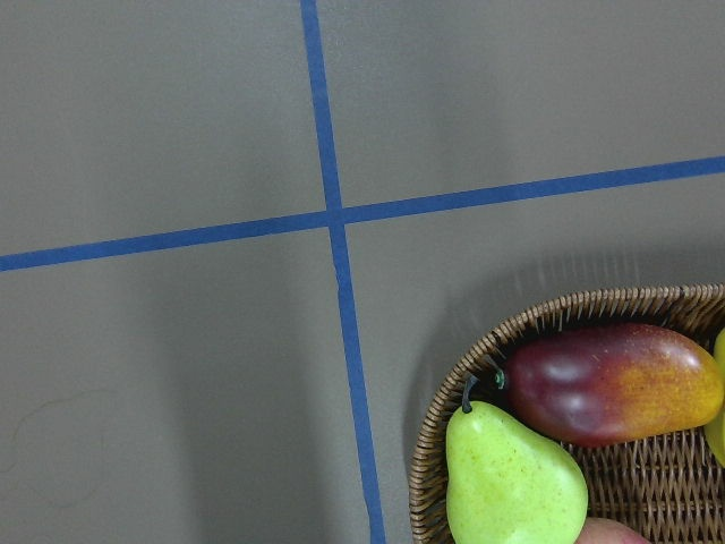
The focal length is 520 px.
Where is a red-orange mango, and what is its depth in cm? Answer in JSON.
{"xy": [612, 380], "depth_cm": 26.7}
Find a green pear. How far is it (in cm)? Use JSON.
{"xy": [510, 475], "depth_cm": 26.3}
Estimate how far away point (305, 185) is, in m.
0.34
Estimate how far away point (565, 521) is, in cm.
25.9
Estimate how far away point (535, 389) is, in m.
0.28
